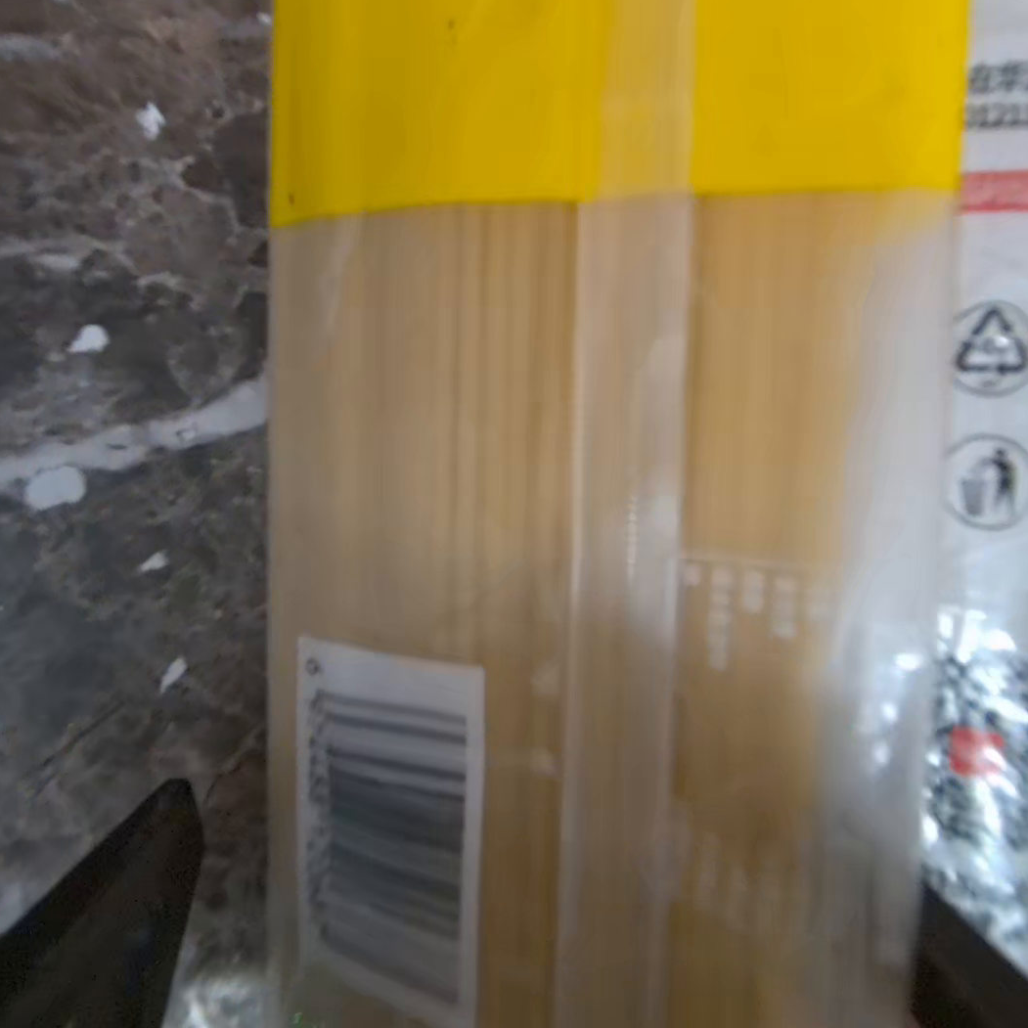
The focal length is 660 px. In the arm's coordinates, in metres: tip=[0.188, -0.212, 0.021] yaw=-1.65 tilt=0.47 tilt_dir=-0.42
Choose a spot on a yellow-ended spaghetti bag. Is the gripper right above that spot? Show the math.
Yellow-ended spaghetti bag: at (617, 479)
Where the gripper would land: (475, 817)
Offset right in the picture ~ 0.011 m
Offset up in the picture ~ 0.048 m
Picture right, in the arm's axes = (cos(yaw), sin(yaw)) = (cos(-1.65), sin(-1.65)) = (-0.079, -0.997)
Picture up, in the arm's axes = (-sin(yaw), cos(yaw)) = (0.997, -0.079)
Move = offset right * picture right + offset up * picture up = 0.011 * (-0.079, -0.997) + 0.048 * (0.997, -0.079) = (0.047, -0.015) m
Goal = tip + move = (0.188, -0.212) + (0.047, -0.015) = (0.235, -0.227) m
Length of the move = sqrt(0.047**2 + (-0.015)**2) = 0.049 m
Lined up (within 0.02 m)? 0.049 >= 0.02, so no
